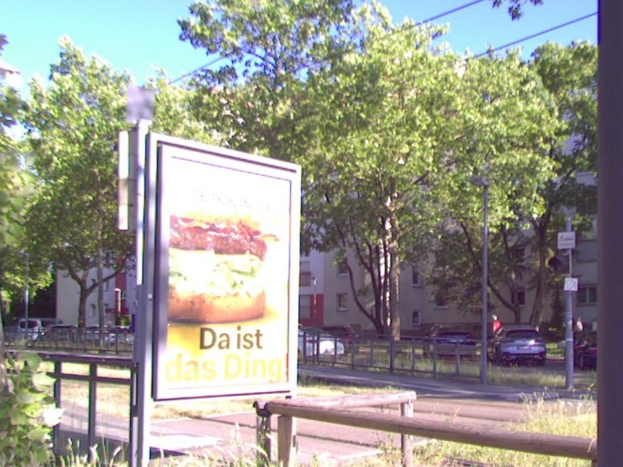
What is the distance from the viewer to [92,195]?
34739mm

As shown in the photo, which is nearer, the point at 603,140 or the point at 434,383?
the point at 603,140

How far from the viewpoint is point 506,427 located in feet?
29.0

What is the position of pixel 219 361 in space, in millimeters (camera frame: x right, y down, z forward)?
(-722, 988, 5766)

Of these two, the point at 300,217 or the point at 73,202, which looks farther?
the point at 73,202

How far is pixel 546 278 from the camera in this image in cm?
4122

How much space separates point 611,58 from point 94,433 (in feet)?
27.0

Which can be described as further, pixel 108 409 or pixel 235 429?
pixel 108 409

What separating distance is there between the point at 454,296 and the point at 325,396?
43.8 metres

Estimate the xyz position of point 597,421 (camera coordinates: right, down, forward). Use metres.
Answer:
(3.80, 2.43, 9.08)

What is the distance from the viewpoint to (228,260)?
19.2 ft

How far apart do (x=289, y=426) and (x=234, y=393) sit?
4248 millimetres

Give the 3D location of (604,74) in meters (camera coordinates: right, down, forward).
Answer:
(0.83, -0.44, 2.02)

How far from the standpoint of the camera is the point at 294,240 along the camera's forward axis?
20.8 feet

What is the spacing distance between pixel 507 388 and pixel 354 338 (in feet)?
16.8

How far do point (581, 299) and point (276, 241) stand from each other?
42.7m

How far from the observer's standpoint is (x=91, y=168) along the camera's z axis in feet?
101

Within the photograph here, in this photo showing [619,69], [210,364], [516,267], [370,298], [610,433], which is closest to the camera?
[619,69]

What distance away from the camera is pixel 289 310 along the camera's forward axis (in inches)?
245

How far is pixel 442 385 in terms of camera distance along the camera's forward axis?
52.1 feet

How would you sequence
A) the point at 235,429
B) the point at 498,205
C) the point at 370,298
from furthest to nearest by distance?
the point at 370,298
the point at 498,205
the point at 235,429

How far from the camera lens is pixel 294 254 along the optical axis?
634cm

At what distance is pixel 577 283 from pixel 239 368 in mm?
42961
